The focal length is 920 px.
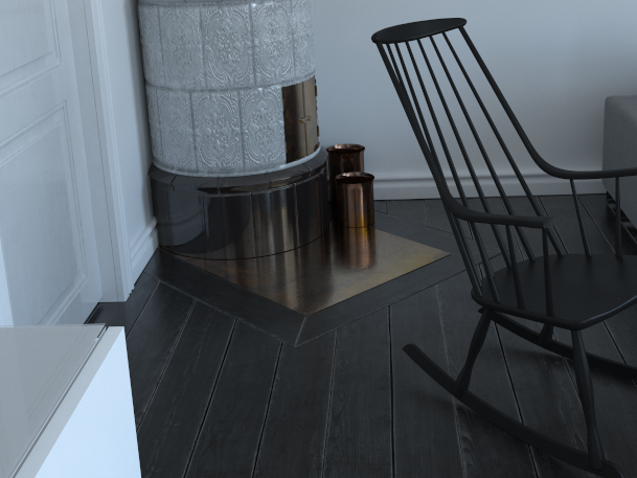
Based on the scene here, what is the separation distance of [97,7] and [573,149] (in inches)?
87.6

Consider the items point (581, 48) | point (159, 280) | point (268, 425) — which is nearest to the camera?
point (268, 425)

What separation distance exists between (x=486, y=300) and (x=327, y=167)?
1954mm

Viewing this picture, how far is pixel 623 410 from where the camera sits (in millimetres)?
2523

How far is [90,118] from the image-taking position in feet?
10.2

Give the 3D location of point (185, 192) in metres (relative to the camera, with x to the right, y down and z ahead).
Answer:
(-0.52, -0.18, 3.62)

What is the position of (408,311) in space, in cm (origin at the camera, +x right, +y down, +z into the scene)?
(31, 24, 316)

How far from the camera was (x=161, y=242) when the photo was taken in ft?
12.6

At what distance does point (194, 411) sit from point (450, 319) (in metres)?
0.93

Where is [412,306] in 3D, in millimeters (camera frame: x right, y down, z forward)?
(322, 229, 3191)

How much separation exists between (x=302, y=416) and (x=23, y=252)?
0.91 metres

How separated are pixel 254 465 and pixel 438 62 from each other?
2.24 m

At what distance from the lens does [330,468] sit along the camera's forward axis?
2356 millimetres

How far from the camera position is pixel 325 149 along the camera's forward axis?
166 inches

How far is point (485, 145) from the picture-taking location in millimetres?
4164

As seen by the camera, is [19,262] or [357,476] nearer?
[357,476]

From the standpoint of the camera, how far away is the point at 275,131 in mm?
3567

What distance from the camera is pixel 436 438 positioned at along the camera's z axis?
2451mm

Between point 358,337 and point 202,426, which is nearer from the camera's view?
point 202,426

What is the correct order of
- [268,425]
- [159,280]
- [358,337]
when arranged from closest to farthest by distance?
[268,425] < [358,337] < [159,280]

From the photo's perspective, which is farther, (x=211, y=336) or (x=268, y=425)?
(x=211, y=336)

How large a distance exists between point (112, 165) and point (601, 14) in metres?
2.20

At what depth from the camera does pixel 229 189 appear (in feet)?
11.7
